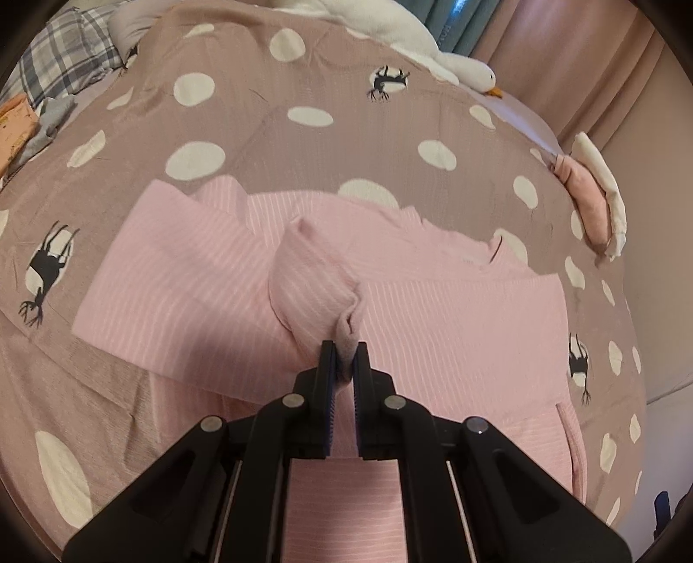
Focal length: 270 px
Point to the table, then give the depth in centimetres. table not visible
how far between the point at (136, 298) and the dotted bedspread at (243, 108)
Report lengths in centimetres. 31.5
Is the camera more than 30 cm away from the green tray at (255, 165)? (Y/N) no green tray in view
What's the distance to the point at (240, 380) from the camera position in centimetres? 12.0
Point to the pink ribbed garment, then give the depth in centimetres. (182, 277), 13.2 cm
